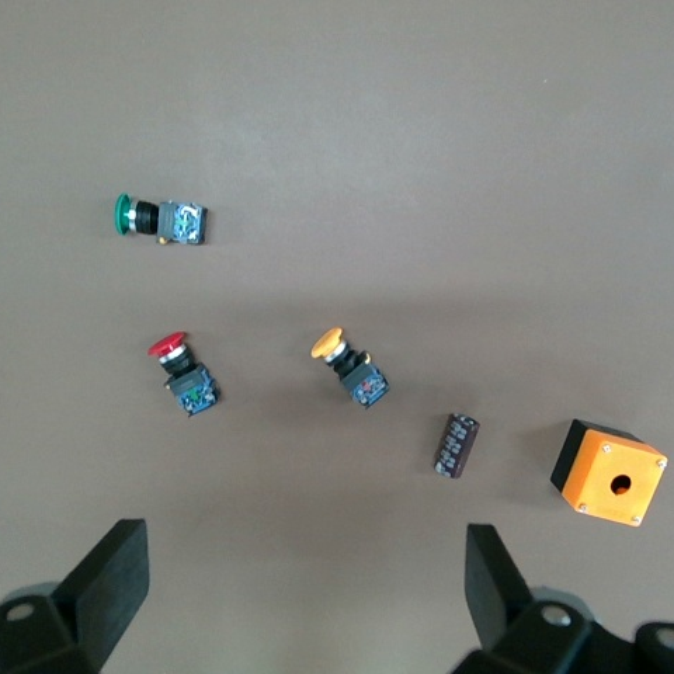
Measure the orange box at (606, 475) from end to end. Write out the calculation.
Real size ≈ 8.8 cm
Endpoints: (591, 515), (623, 432)
Apparent size = √((623 − 591)² + (515 − 432)²) = 89 px
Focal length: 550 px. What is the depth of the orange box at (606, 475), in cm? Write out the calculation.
Depth = focal length × real size / apparent size = 550 × 8.8 / 89 = 54.4 cm
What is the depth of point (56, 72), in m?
0.490
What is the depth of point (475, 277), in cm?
54.3
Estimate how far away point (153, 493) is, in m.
0.579
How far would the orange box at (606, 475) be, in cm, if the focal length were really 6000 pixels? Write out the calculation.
Depth = focal length × real size / apparent size = 6000 × 8.8 / 89 = 593.3 cm
